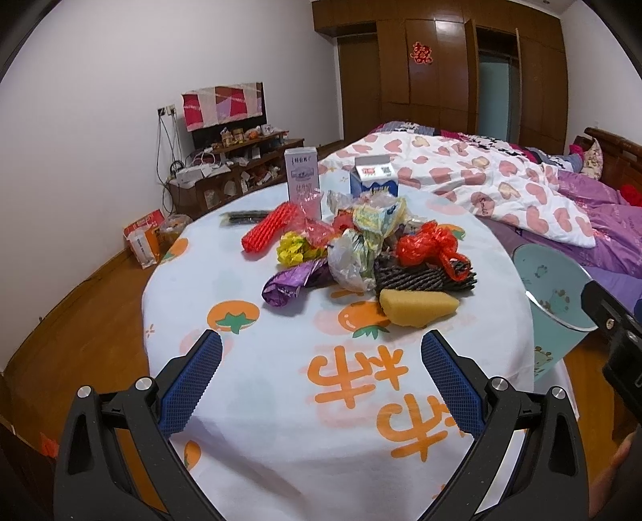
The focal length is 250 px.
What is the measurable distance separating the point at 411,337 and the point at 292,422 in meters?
0.138

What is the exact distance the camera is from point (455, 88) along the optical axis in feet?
7.336

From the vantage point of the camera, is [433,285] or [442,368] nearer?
[442,368]

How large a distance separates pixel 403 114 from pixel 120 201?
11.492 ft

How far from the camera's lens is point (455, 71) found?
208.6cm

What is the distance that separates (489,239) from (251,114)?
2.508 metres

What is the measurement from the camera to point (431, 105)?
8.468 ft

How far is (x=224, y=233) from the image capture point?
426 millimetres

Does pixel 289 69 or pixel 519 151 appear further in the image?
pixel 289 69

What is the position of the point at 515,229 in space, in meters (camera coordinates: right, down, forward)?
(0.719, -0.125, 0.706)

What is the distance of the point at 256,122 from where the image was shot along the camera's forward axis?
86.93 inches

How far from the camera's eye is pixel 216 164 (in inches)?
68.53

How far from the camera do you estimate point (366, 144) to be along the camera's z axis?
1.220 meters

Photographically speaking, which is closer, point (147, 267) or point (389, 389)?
point (389, 389)

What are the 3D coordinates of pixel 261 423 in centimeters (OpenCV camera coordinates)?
(-4.9, 13.0, 16.7)

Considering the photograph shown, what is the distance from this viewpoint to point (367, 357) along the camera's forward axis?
215 mm

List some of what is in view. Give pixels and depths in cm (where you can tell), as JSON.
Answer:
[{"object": "black mesh sleeve", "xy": [425, 277]}, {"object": "floor", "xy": [114, 294], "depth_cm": 130.2}, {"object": "purple wrapper", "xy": [291, 283], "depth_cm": 26.9}, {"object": "clear bag", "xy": [349, 261]}, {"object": "red plastic bag", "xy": [427, 247], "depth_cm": 26.6}, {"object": "red foam net", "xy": [267, 233]}]

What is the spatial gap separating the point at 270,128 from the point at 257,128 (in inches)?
8.65
